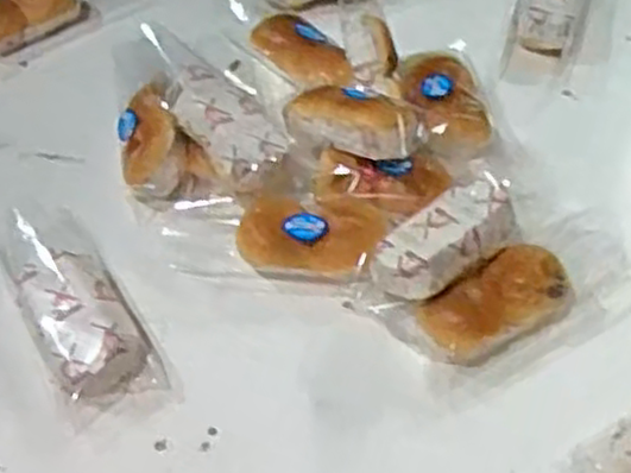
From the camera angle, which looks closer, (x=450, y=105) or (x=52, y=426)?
(x=52, y=426)

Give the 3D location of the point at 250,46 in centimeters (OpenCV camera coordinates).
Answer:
(-7.4, -21.4, 95.0)

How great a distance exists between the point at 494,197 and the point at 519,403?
0.568 feet

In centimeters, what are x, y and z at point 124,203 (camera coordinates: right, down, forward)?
(-18.8, -3.2, 82.1)

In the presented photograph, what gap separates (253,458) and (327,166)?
0.288 m

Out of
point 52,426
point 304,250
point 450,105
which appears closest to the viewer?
point 52,426

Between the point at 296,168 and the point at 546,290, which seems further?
the point at 296,168

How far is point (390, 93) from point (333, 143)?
0.293 feet

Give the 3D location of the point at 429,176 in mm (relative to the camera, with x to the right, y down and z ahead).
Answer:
(105, -55, 782)

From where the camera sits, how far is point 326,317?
74.1cm

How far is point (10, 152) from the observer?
33.75 inches

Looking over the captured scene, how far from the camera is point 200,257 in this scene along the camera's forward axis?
789mm

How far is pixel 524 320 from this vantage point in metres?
0.710

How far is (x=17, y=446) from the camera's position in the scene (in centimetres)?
67.0

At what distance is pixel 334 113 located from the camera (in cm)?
78.9

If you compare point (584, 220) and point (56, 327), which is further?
point (584, 220)

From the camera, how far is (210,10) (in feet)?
3.238

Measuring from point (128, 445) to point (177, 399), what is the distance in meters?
0.054

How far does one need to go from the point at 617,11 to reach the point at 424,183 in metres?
0.407

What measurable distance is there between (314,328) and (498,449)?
0.594ft

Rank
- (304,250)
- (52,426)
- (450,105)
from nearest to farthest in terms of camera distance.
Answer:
(52,426) → (304,250) → (450,105)

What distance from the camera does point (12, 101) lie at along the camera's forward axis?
0.919 meters

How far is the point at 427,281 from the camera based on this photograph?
68.4 centimetres
